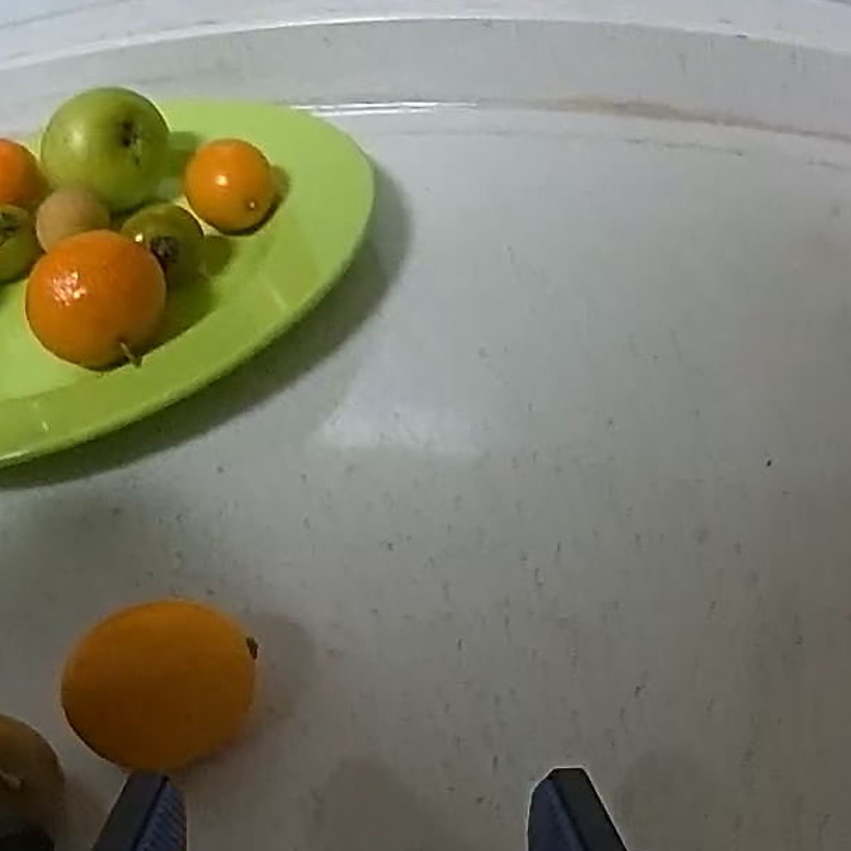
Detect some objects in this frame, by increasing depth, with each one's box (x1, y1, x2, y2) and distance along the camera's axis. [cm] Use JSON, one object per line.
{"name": "orange fruit", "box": [60, 598, 257, 772], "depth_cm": 15.4}
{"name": "orange fruit", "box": [25, 230, 167, 369], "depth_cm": 22.2}
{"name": "small green fruit", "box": [121, 204, 206, 289], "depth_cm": 25.0}
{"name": "orange fruit", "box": [183, 139, 278, 233], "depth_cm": 26.7}
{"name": "green apple", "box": [39, 87, 170, 211], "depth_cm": 27.7}

